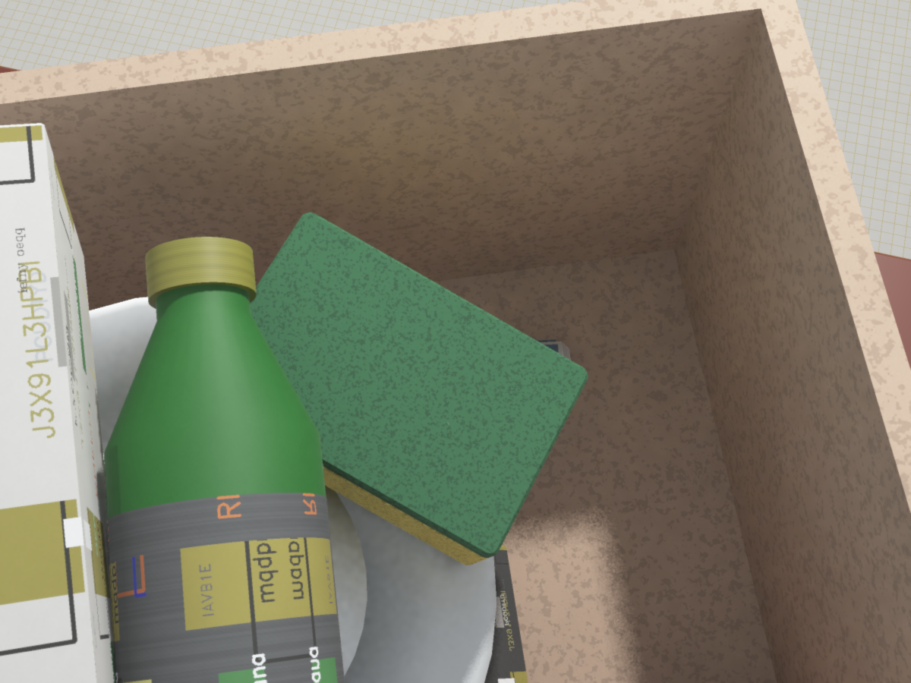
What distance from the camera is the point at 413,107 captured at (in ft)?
1.249

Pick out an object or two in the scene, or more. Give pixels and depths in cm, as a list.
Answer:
- bottle [216,493]: 28.3 cm

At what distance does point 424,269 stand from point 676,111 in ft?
0.449

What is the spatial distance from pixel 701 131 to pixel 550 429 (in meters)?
0.139

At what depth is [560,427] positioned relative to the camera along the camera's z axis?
354 mm

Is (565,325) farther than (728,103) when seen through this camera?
Yes

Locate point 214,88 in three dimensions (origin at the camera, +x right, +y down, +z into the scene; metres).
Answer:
(-0.075, -0.078, 0.356)

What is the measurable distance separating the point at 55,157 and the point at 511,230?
182 millimetres

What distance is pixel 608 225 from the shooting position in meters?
0.482

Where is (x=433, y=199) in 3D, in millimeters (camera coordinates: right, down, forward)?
(-8, -54, 440)

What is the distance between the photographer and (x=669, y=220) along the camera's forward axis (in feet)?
1.592

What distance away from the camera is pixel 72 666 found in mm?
237

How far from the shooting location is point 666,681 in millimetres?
443

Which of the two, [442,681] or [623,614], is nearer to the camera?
[442,681]

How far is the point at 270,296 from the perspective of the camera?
34.9 cm

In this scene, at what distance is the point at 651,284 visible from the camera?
50.6cm

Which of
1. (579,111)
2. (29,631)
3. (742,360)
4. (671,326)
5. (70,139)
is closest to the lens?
(29,631)

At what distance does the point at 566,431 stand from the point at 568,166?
115 millimetres
